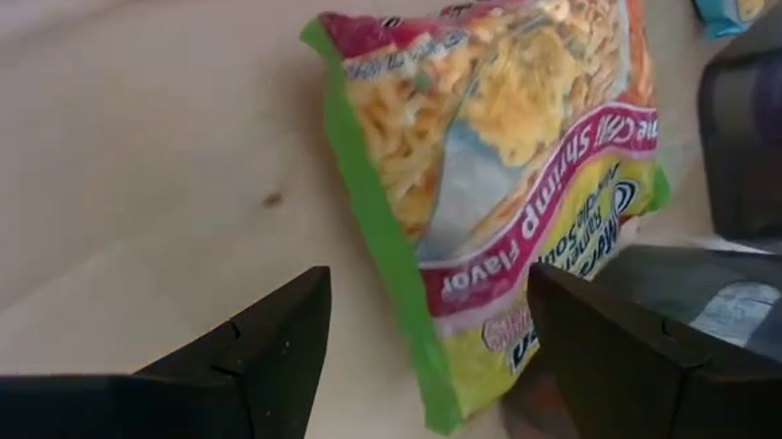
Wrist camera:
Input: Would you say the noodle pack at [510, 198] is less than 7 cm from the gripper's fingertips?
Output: Yes.
